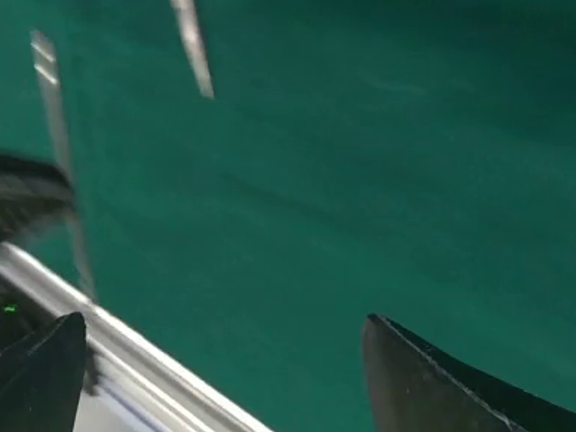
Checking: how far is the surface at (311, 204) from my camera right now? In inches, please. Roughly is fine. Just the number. 10
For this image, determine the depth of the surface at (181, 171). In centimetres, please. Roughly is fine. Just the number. 30
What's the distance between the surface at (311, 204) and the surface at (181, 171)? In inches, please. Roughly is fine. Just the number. 3
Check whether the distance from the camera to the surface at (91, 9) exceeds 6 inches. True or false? true
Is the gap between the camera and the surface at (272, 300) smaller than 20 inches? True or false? true
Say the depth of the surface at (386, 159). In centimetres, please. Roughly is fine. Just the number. 22
